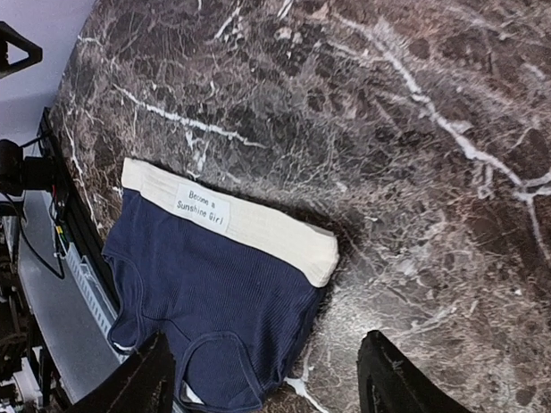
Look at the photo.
### What's the camera depth reading for pixel (301, 321)? (in centimetres) No need to be exact. Return JSON.
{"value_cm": 20}

### For pixel (206, 385) and pixel (19, 330), whose distance to the camera is larger? Return JSON.
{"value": "pixel (19, 330)"}

### Can you tell how far pixel (293, 70) is from the camera? (in centimetres) No need to be exact. Return JSON.
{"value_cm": 22}

### I'd like the distance from the camera to pixel (360, 75). (in centimetres) No need to be exact. Return JSON.
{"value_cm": 20}

### Give the depth of pixel (162, 128) relative to the camera. (in centimetres) No need to be exact. Return JSON.
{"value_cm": 30}

### Estimate the distance between the camera and pixel (141, 339). (in centimetres) No need to be exact. Return JSON.
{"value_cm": 29}

